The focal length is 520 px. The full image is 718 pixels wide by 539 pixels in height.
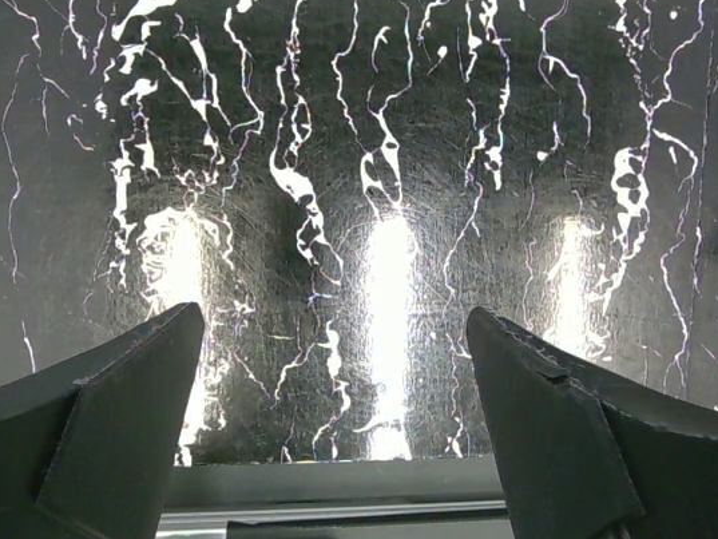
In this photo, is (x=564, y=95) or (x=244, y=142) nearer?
(x=244, y=142)

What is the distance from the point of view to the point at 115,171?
298 mm

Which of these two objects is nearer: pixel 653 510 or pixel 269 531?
pixel 653 510

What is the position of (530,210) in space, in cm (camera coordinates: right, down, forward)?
(10.9, -3.8, 33.4)

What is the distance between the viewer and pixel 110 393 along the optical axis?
92mm

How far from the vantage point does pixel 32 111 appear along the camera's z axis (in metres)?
0.288

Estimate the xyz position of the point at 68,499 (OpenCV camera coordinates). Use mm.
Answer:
(-45, 35, 79)

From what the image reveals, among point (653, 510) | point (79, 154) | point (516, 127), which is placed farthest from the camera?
point (516, 127)

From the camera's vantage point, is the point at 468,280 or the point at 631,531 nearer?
the point at 631,531

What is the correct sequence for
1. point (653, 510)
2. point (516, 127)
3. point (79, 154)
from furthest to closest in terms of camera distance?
point (516, 127)
point (79, 154)
point (653, 510)

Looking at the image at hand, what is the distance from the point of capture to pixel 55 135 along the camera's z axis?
29.1 cm

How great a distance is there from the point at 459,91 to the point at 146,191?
0.653 ft

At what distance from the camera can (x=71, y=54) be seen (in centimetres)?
28.8

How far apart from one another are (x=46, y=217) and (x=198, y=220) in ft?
0.287

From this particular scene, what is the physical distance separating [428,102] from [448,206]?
65 millimetres

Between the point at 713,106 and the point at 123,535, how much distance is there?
0.404 metres

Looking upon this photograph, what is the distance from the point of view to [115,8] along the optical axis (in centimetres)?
28.9

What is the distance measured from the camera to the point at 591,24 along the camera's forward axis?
0.328 metres

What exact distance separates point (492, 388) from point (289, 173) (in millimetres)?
213

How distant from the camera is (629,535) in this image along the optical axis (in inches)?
2.83

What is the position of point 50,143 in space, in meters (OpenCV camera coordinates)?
(-0.179, -0.073, 0.291)

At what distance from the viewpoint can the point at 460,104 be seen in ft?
1.055

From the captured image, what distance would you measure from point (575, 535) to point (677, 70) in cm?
35.0
